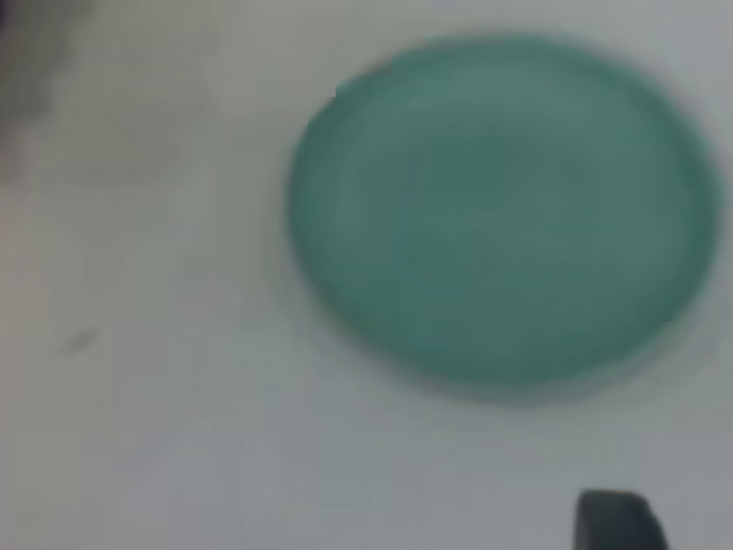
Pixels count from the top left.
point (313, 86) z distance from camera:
23.2 inches.
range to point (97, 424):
19.4 inches.
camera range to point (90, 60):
24.3 inches.
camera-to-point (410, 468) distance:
18.3 inches.
